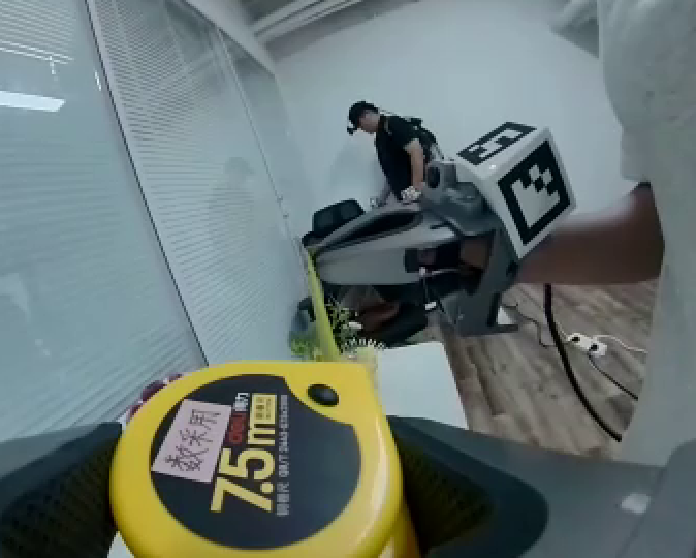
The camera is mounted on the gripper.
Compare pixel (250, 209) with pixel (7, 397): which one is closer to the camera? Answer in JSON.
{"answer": "pixel (7, 397)"}
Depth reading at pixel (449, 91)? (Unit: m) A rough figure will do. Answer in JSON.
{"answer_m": 2.5}
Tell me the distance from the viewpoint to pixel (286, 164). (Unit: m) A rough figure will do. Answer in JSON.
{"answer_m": 2.1}
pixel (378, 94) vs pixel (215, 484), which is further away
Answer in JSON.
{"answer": "pixel (378, 94)"}
